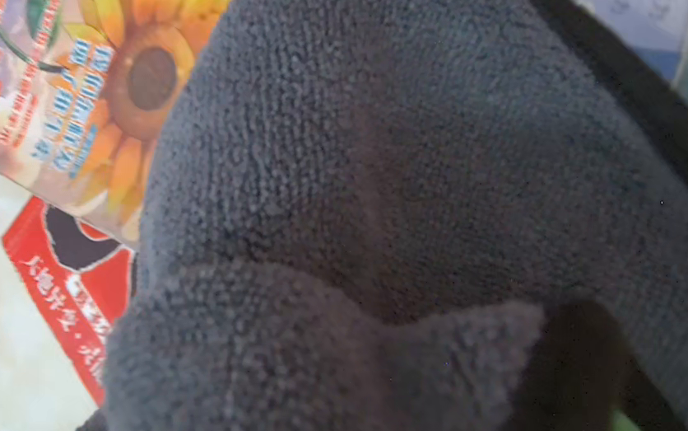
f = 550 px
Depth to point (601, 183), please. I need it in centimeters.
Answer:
about 11.1 cm
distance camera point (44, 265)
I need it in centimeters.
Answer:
about 18.8 cm
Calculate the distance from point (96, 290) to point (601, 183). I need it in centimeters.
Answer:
about 15.3 cm
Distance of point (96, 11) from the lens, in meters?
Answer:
about 0.182 m
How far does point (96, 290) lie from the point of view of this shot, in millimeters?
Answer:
about 182 mm
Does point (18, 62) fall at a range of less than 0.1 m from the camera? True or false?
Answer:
false
